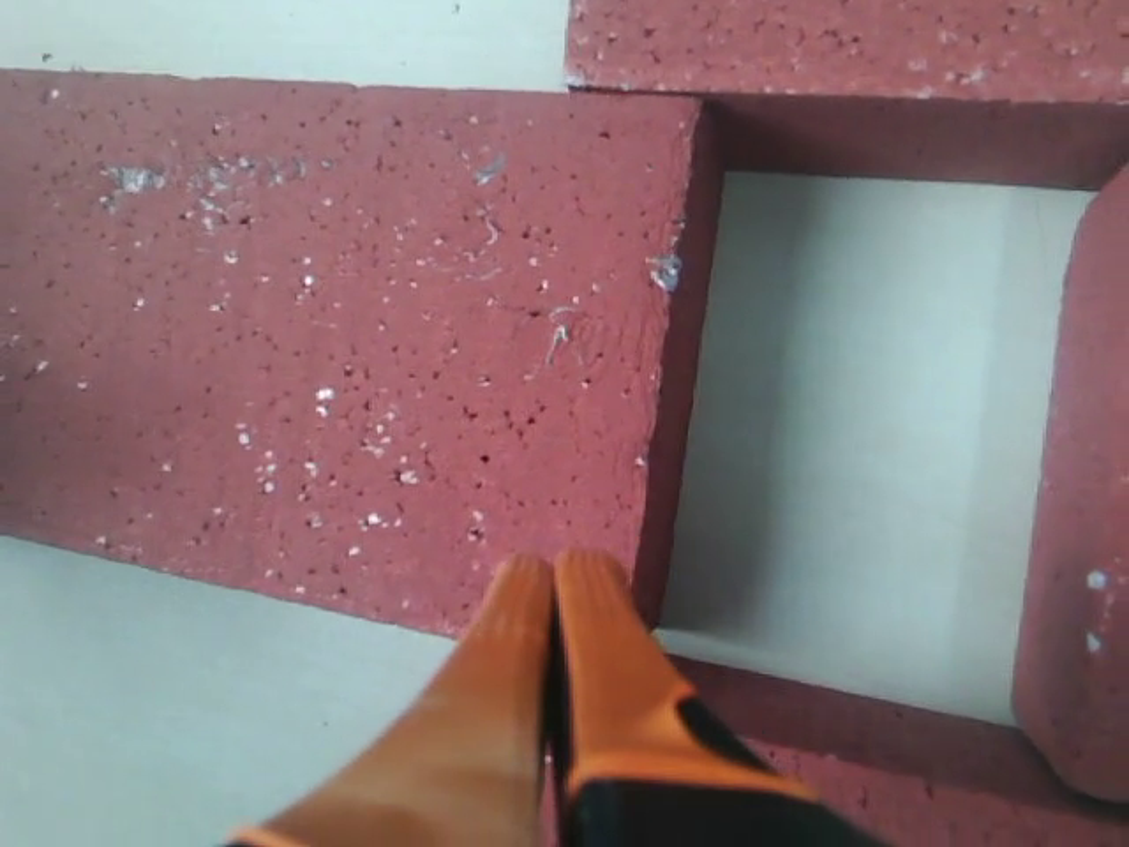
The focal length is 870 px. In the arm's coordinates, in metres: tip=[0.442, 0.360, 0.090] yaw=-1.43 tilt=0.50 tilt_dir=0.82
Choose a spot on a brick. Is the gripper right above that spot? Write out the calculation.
Brick: pixel (343, 343)
Where the gripper would land: (657, 546)
Gap right in the image ≈ -0.073 m
Gap up in the image ≈ 0.043 m
Image right, in the arm's axes = (cos(yaw), sin(yaw)) = (cos(-1.43), sin(-1.43)) = (0.140, -0.990)
Image up, in the arm's axes = (-sin(yaw), cos(yaw)) = (0.990, 0.140)
Move = gap right × image right + gap up × image up = -0.073 × (0.140, -0.990) + 0.043 × (0.990, 0.140) = (0.032, 0.078) m
Goal = tip + move = (0.442, 0.360) + (0.032, 0.078) = (0.474, 0.438) m
Length of the move = √(0.032² + 0.078²) = 0.084 m
Lined up (within 0.02 m)? 0.084 ≥ 0.02, so no
